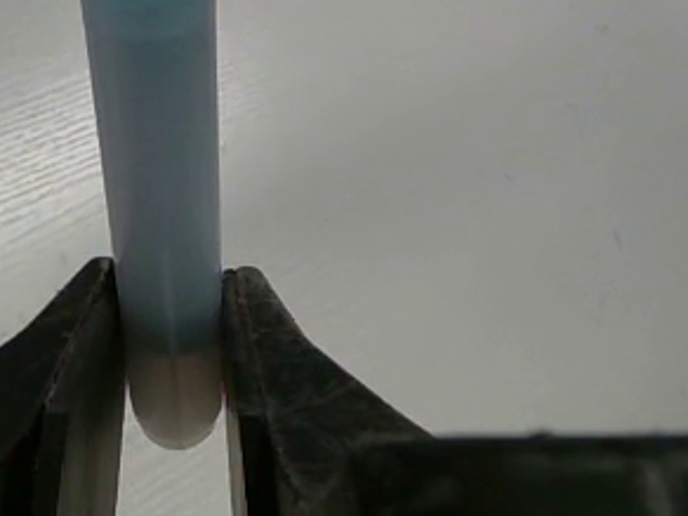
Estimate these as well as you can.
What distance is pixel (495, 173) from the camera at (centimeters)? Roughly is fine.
47 centimeters
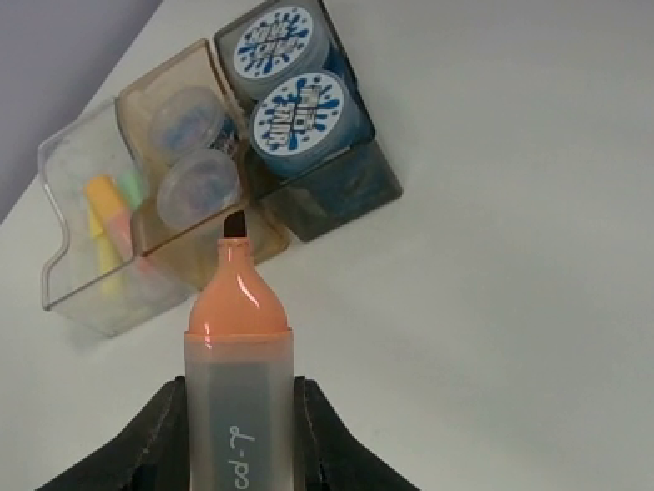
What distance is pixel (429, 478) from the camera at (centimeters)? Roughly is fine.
33 centimeters
